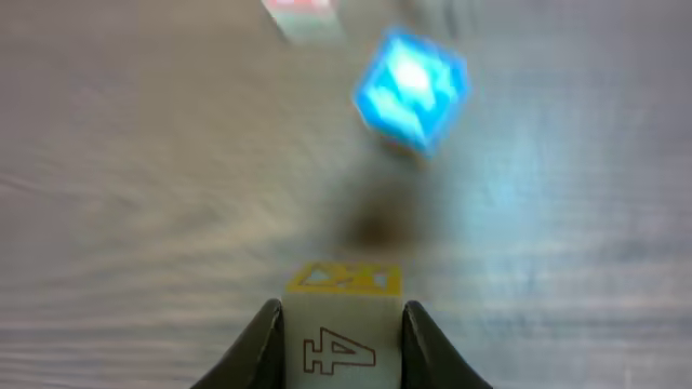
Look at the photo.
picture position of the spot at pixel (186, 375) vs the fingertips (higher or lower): lower
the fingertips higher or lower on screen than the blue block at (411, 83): lower
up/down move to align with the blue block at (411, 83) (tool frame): up: 5.5 cm
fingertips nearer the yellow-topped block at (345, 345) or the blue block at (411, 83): yellow-topped block
